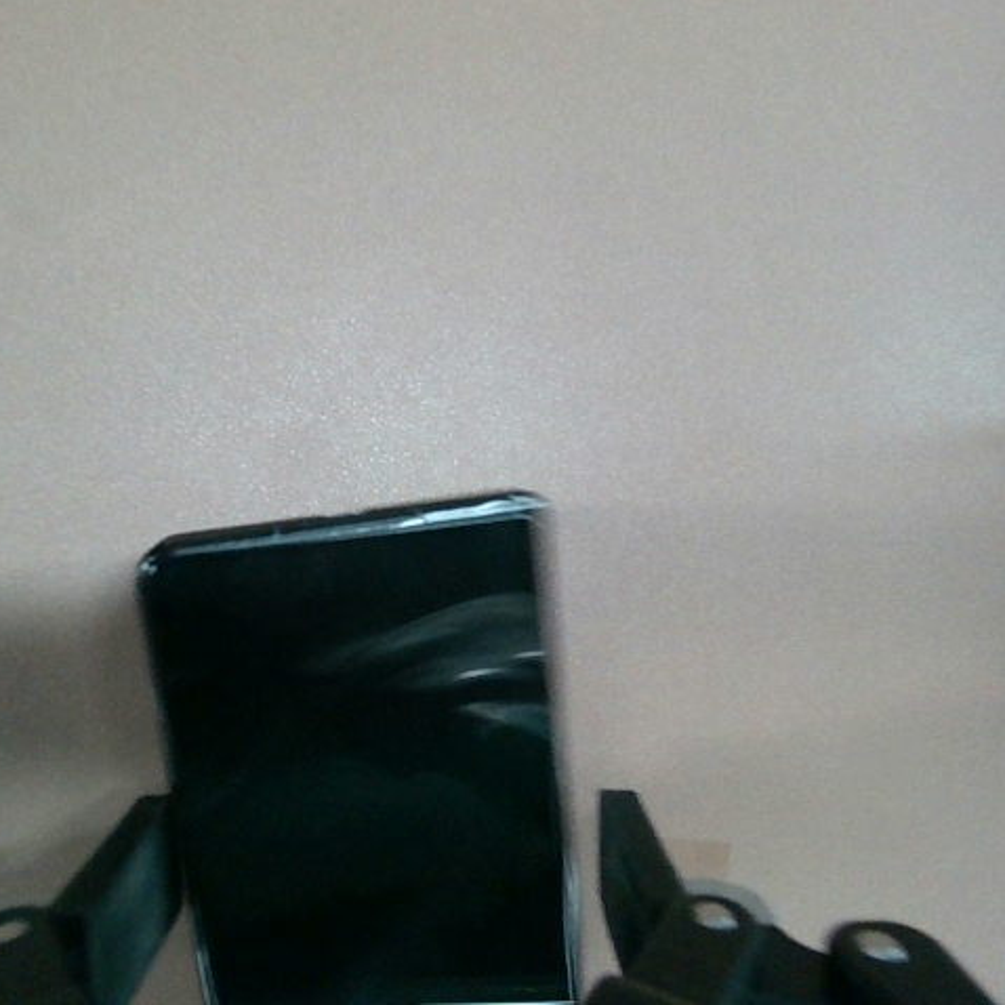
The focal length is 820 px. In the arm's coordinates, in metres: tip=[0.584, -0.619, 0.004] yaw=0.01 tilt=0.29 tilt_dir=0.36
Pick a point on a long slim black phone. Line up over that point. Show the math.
Long slim black phone: at (364, 755)
Where the gripper would land: (392, 817)
Offset right in the image: about -0.009 m
Offset up in the image: about 0.018 m
Image right, in the arm's axes = (cos(yaw), sin(yaw)) = (cos(0.01), sin(0.01)) = (1.000, 0.010)
Image up, in the arm's axes = (-sin(yaw), cos(yaw)) = (-0.010, 1.000)
Move = offset right * image right + offset up * image up = -0.009 * (1.000, 0.010) + 0.018 * (-0.010, 1.000) = (-0.009, 0.018) m
Goal = tip + move = (0.584, -0.619) + (-0.009, 0.018) = (0.575, -0.601) m
Length of the move = sqrt((-0.009)^2 + 0.018^2) = 0.02012 m
Lined up before the move (within 0.02 m)? 0.02012 >= 0.02, so no
